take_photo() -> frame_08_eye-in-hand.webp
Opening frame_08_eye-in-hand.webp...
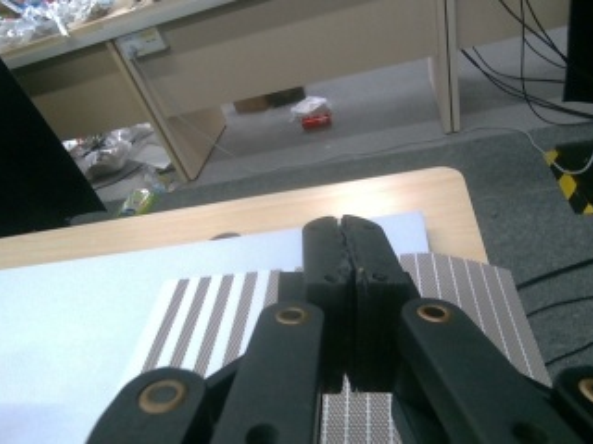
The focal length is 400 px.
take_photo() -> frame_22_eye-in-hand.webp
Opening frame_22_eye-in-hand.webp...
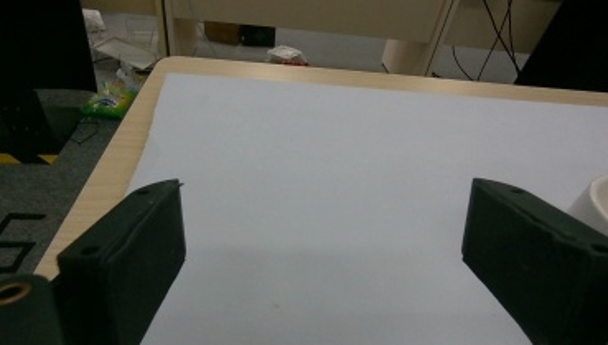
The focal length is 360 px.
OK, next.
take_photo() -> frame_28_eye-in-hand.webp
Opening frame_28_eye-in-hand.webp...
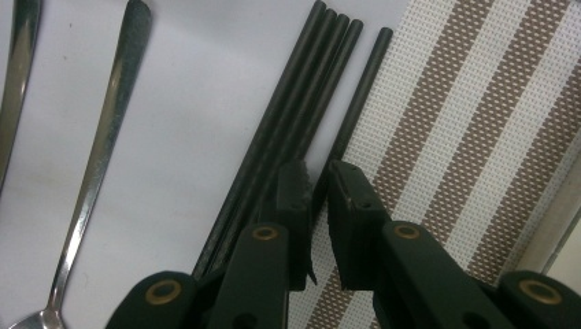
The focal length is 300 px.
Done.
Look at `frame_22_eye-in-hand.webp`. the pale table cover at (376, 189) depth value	26 centimetres
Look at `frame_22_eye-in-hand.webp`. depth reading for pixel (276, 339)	17 centimetres
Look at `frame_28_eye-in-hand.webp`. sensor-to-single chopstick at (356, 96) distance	11 centimetres
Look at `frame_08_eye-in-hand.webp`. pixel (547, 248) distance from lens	108 centimetres
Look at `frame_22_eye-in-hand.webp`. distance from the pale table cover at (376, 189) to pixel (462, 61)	224 centimetres
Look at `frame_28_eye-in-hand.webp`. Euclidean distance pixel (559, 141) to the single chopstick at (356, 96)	7 centimetres
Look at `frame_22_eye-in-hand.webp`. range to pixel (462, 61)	219 centimetres
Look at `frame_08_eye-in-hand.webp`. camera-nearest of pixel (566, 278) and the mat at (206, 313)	the mat at (206, 313)
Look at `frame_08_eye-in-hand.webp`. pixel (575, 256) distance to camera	103 centimetres
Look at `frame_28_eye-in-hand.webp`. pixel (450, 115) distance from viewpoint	10 centimetres
